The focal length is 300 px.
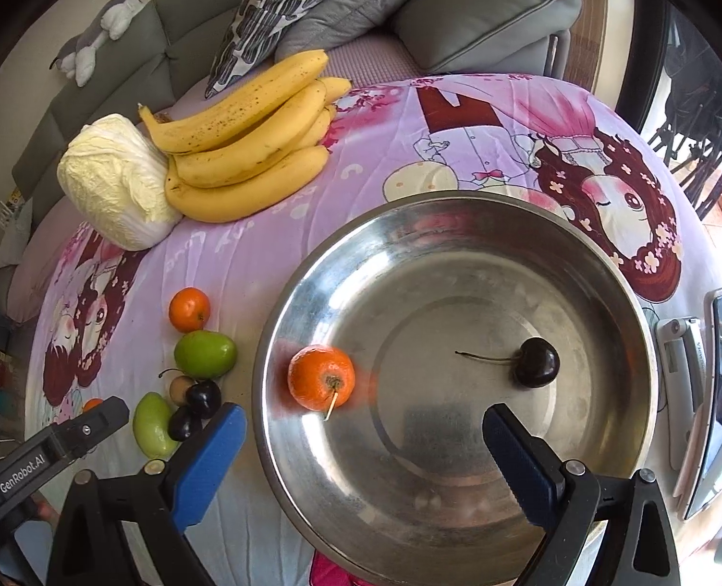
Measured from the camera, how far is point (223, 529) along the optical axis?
13.7 cm

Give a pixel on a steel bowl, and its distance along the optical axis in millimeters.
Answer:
(611,289), 128 millimeters

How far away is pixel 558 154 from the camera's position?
20.7cm

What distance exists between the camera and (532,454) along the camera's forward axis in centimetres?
6.7

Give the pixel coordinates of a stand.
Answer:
(678,393)

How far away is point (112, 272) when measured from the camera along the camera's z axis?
0.290 metres

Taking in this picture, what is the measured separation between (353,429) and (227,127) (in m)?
0.255

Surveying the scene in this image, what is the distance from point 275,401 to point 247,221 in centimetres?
17.4

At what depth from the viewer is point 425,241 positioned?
7.42 inches

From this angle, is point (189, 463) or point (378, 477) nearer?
point (189, 463)

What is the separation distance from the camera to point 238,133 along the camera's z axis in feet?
0.737

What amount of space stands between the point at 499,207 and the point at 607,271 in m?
0.079

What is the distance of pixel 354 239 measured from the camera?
7.08 inches

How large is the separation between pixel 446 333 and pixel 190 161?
25.9cm

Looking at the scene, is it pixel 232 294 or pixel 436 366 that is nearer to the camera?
pixel 436 366

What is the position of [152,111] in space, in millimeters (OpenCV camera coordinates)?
(-767, -704, 740)

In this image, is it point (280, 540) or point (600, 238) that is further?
point (600, 238)

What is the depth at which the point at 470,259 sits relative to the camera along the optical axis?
184 mm

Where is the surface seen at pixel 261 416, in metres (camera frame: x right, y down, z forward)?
(-0.054, 0.066, 0.142)
